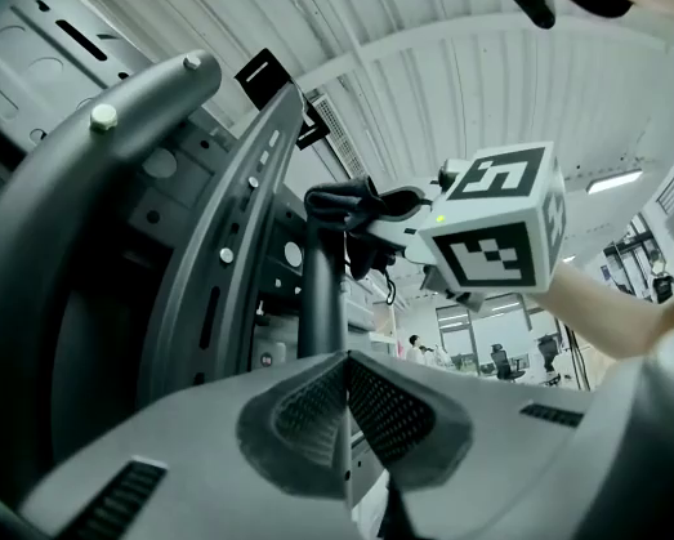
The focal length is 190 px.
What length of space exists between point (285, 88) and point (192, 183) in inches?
12.79

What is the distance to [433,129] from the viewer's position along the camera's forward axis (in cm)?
126.9

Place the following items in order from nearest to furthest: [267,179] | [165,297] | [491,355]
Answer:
[165,297] → [267,179] → [491,355]

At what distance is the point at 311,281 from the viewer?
197 millimetres

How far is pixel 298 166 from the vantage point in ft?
4.445

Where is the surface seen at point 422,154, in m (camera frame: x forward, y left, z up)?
(1.491, -0.767, 1.041)

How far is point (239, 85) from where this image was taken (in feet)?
3.214

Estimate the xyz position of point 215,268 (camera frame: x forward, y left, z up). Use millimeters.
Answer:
(131, 89, 0)

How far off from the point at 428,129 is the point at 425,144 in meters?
0.148

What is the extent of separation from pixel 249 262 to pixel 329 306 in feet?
0.274

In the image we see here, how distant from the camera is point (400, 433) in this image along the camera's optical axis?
0.210 ft

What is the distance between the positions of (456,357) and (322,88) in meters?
5.731

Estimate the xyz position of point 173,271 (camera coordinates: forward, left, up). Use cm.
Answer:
(10.4, 10.4, -0.2)

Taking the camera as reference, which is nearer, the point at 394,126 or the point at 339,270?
the point at 339,270

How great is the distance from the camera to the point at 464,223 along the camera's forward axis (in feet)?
0.278

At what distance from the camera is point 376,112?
3.922ft

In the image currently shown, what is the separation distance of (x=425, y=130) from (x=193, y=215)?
1.811 meters

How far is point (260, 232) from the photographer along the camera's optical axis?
180mm

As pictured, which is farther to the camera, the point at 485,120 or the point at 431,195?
the point at 485,120

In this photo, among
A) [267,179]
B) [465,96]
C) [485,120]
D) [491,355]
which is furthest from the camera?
[491,355]

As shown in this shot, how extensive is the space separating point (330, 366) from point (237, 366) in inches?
3.06

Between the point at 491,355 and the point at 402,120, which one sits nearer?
the point at 402,120

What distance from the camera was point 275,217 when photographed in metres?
0.206
